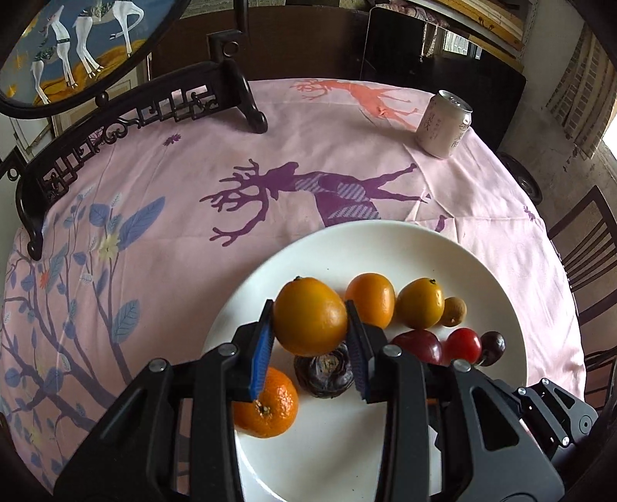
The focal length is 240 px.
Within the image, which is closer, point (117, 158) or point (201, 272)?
point (201, 272)

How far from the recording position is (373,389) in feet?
0.218

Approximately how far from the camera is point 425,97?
408 millimetres

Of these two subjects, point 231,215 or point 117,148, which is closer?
point 231,215

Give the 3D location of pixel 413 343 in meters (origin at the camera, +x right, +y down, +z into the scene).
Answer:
(0.064, 0.060, 0.126)

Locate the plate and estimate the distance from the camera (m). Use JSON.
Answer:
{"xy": [424, 247], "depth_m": 0.176}

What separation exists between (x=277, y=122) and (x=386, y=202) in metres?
0.184

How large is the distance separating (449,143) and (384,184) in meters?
0.136

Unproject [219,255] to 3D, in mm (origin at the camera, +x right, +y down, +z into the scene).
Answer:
(-71, 8, 179)

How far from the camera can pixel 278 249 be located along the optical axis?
18.7cm

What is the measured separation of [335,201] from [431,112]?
0.197 meters

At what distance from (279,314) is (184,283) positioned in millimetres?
107

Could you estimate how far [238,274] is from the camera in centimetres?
17.3

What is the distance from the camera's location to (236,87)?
0.813 feet

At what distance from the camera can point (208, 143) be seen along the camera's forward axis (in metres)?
0.256

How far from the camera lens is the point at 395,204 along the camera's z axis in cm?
22.6

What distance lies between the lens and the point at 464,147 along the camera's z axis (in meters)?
0.314

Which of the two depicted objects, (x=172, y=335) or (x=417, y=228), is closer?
(x=172, y=335)
